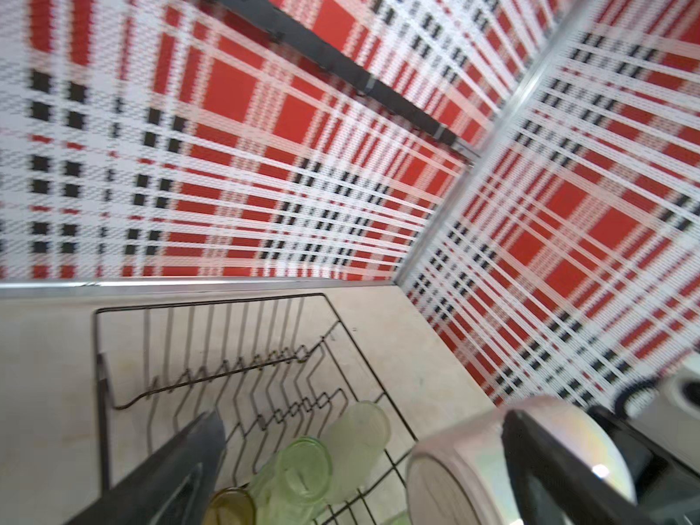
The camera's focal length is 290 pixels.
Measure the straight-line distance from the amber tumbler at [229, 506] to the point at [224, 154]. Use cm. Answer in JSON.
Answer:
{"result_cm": 46.5}
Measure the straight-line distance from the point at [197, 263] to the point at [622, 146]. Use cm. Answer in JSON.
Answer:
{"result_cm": 96.0}
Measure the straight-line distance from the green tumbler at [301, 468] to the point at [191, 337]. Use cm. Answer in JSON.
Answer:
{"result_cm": 29.6}
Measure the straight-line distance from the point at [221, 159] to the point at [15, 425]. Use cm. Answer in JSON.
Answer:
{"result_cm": 40.3}
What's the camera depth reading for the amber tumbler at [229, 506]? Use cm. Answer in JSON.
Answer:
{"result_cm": 27.3}
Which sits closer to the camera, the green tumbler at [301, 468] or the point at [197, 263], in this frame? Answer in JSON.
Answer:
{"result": "green tumbler at [301, 468]"}
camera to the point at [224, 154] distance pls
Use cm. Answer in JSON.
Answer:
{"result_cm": 51.6}
